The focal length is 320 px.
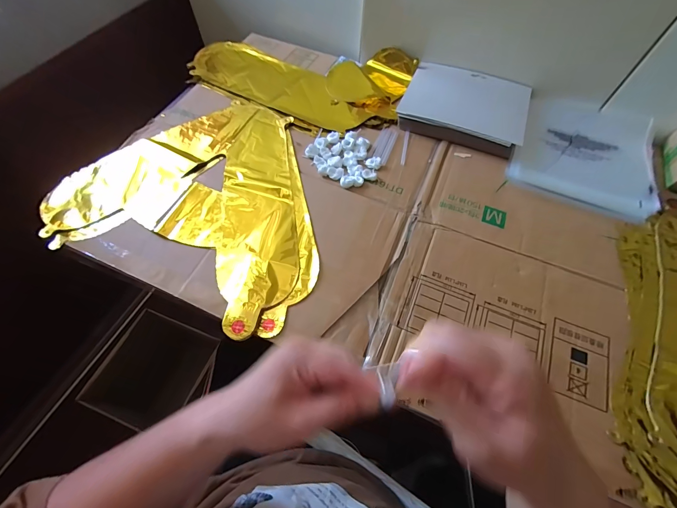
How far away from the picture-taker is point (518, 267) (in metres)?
0.438

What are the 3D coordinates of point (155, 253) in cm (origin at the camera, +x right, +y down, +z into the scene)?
(-24.7, 0.0, 43.4)

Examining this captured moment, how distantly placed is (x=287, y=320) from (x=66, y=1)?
39.54 inches

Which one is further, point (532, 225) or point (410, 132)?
point (410, 132)

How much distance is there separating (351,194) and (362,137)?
0.113 metres

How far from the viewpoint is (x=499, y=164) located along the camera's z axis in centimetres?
53.5

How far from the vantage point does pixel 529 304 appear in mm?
415

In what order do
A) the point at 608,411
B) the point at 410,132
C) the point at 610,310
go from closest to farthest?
1. the point at 608,411
2. the point at 610,310
3. the point at 410,132

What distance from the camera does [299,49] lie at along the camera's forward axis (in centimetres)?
70.2

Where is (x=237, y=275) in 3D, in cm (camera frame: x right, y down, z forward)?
(-13.1, 2.7, 41.7)

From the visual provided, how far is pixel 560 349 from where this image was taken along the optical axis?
1.279 feet

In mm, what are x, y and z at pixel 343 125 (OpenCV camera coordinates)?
(9, -228, 571)

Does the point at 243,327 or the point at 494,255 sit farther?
the point at 494,255

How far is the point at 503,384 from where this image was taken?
155mm

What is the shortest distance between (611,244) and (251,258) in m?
0.511

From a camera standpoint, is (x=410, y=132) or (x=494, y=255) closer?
(x=494, y=255)

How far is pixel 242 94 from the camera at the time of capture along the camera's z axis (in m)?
0.608

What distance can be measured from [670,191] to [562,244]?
24.5 cm

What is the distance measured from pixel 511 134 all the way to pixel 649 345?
0.350m

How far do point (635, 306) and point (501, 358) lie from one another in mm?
403

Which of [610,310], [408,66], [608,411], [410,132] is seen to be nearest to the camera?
[608,411]

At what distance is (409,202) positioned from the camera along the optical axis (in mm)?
490

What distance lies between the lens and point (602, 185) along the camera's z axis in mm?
507
